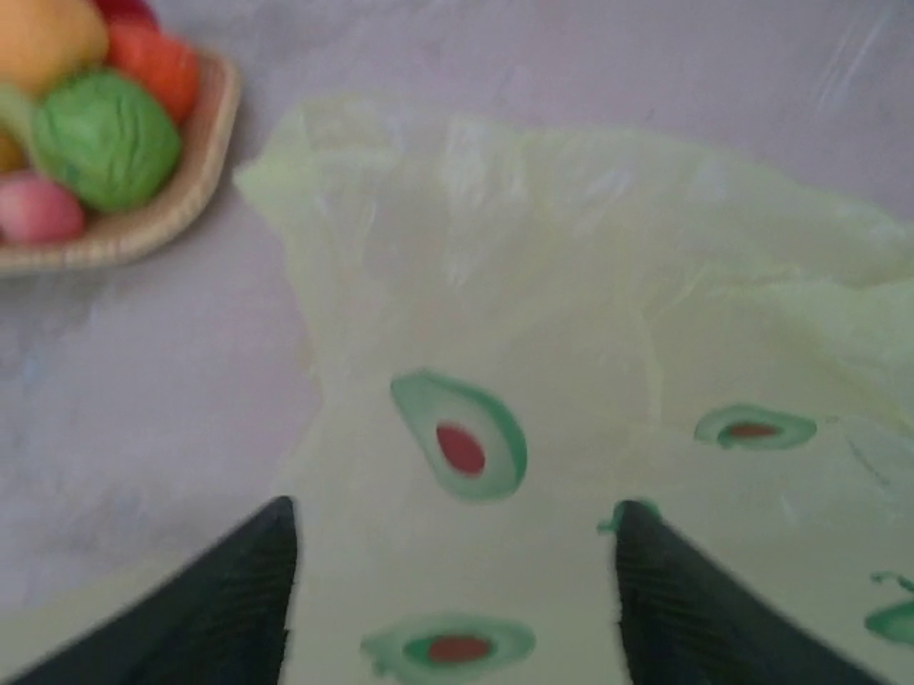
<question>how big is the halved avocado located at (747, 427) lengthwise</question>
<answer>52 mm.</answer>
